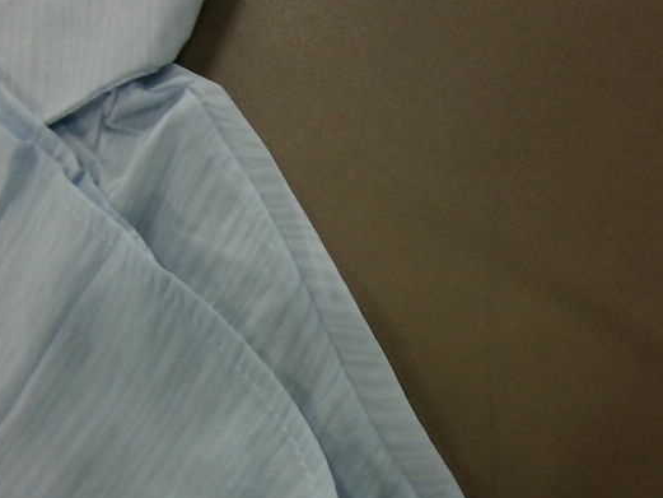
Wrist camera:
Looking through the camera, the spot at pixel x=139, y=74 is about 193 millimetres away.
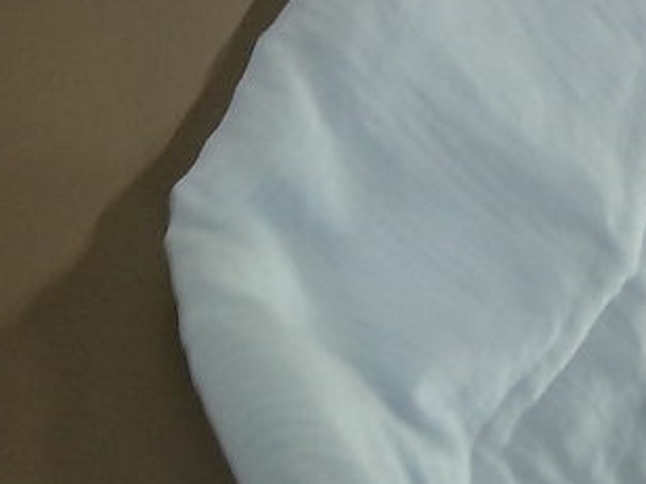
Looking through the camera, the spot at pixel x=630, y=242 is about 379 millimetres away.
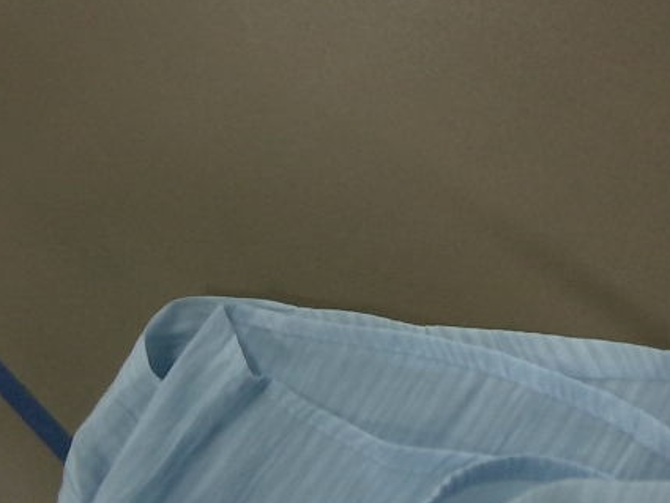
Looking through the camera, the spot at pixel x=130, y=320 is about 285 millimetres away.
